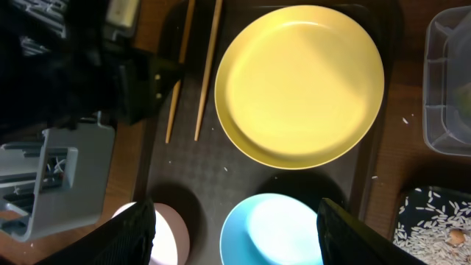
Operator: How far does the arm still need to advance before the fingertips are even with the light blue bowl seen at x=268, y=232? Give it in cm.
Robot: around 13.5 cm
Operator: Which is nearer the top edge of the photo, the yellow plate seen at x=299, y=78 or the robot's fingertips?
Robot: the yellow plate seen at x=299, y=78
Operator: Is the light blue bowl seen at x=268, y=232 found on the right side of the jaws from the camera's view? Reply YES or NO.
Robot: YES
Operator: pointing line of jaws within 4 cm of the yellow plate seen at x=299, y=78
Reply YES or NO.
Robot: NO
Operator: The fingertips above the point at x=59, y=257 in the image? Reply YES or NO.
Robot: YES
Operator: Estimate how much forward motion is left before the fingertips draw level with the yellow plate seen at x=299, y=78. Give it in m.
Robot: around 0.208 m
